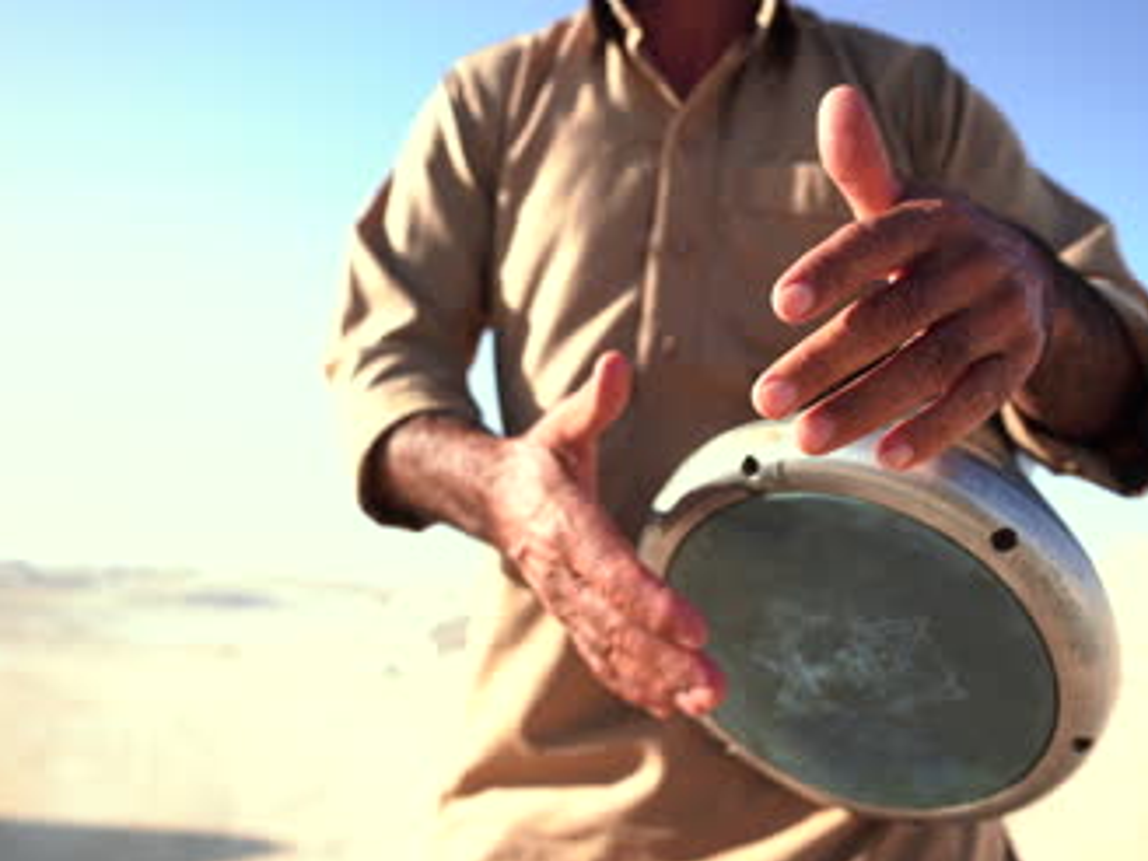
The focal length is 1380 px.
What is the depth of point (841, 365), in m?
0.644
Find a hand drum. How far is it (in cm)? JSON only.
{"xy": [890, 624], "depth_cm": 78.6}
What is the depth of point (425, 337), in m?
1.026
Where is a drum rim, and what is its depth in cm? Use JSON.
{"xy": [971, 530], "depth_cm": 70.8}
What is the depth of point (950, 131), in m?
1.013
